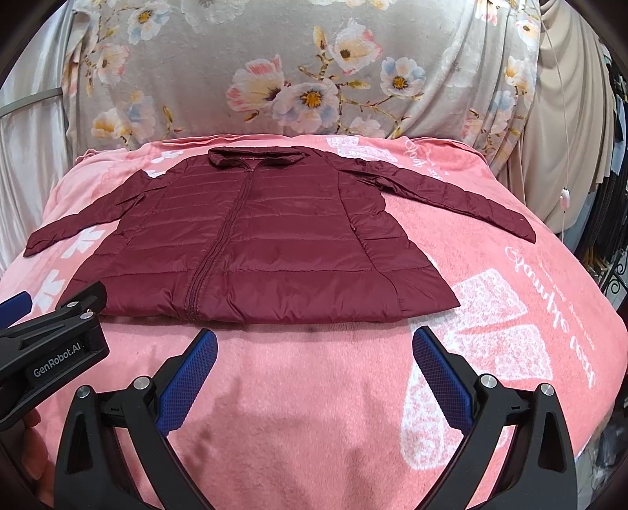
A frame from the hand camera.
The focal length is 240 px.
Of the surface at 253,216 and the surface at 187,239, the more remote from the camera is the surface at 253,216.
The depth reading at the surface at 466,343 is 210 millimetres.
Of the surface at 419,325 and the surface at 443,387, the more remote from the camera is the surface at 419,325.
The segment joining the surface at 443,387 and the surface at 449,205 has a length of 466 millimetres.
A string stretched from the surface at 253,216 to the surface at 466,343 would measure 316 millimetres.
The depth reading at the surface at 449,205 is 444 millimetres.
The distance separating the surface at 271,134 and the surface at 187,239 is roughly 596 millimetres.
